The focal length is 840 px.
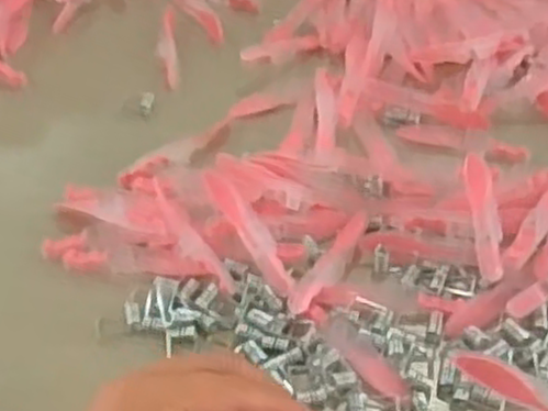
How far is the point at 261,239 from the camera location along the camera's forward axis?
42.7 cm

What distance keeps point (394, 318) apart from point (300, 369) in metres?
0.055

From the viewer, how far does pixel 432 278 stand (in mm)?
425

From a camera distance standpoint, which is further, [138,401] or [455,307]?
[455,307]

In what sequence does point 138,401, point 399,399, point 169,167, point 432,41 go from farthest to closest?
1. point 432,41
2. point 169,167
3. point 399,399
4. point 138,401

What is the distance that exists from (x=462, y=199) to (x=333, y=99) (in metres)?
0.106

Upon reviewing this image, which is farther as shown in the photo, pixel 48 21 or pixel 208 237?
pixel 48 21

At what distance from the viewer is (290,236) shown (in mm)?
445

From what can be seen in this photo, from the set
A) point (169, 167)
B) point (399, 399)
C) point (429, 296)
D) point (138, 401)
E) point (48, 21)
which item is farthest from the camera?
point (48, 21)

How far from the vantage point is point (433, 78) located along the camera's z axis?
543 millimetres

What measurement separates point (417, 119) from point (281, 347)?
0.187 m

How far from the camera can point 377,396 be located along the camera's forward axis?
38.0 cm

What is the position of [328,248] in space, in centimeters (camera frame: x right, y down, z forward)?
(2.9, 2.3, 44.0)

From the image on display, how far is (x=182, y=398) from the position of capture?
0.306 m

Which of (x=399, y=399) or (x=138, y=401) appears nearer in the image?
(x=138, y=401)

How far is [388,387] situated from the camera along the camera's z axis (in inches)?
15.01

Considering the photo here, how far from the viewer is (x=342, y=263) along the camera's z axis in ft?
1.410

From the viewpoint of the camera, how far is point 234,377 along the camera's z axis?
1.038 feet

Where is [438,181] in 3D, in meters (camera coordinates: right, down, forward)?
(0.091, -0.013, 0.464)

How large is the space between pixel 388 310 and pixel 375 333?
16 mm

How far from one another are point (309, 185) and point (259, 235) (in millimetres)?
46

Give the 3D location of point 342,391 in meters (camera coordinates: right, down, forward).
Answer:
(0.031, 0.085, 0.381)

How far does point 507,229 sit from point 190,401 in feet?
0.646
